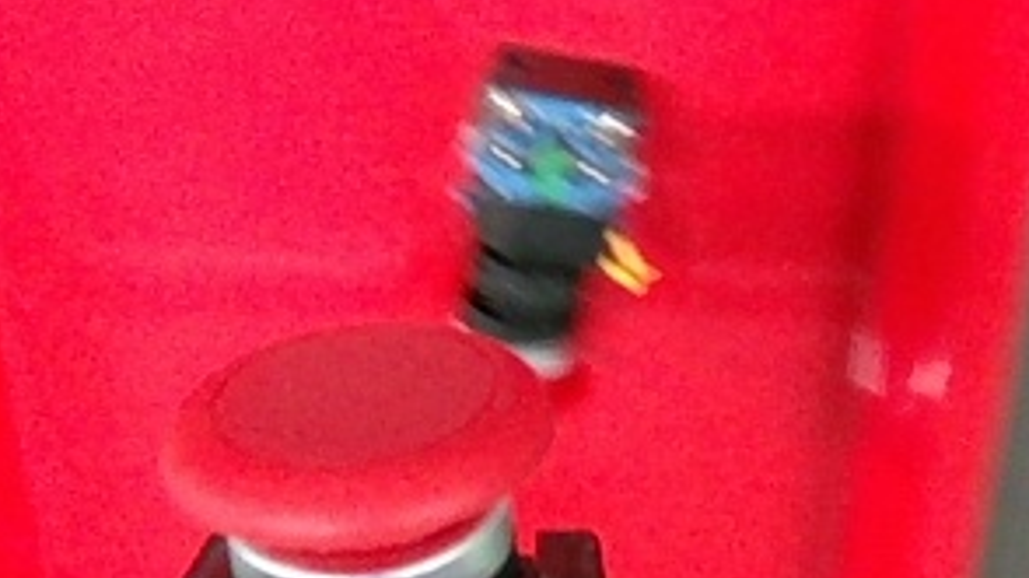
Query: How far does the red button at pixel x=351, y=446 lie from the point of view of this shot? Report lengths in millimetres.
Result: I'd say 136 millimetres.
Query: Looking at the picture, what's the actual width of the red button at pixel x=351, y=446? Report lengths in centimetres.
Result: About 3.9 centimetres across.
